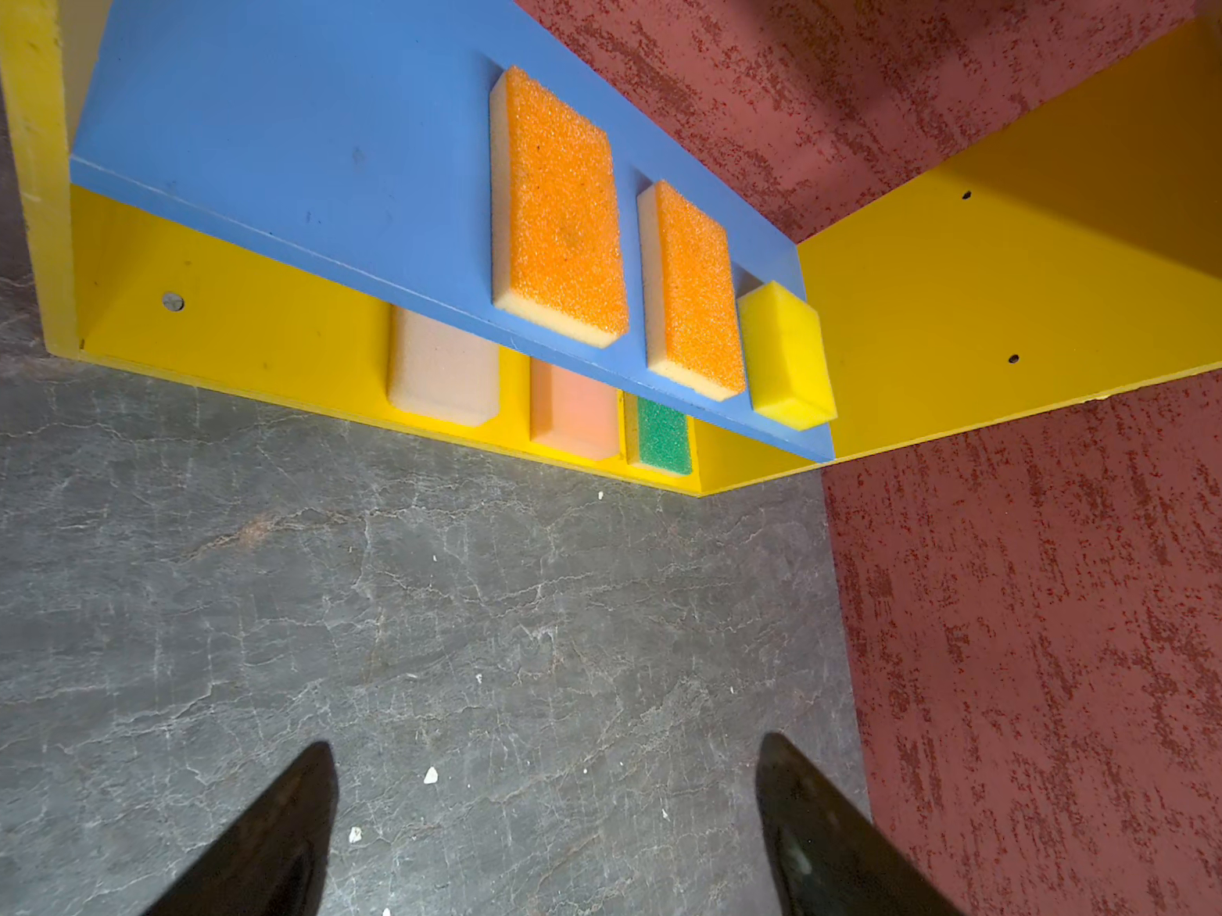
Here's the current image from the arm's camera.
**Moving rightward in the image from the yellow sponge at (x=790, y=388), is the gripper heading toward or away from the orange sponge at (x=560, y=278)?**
away from

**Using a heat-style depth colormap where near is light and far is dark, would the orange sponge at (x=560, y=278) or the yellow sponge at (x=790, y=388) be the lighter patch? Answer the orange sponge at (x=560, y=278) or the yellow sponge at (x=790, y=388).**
the orange sponge

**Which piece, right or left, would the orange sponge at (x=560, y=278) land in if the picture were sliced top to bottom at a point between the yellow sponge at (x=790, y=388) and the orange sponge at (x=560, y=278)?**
left

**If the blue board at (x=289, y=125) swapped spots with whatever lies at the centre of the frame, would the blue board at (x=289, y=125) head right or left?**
right

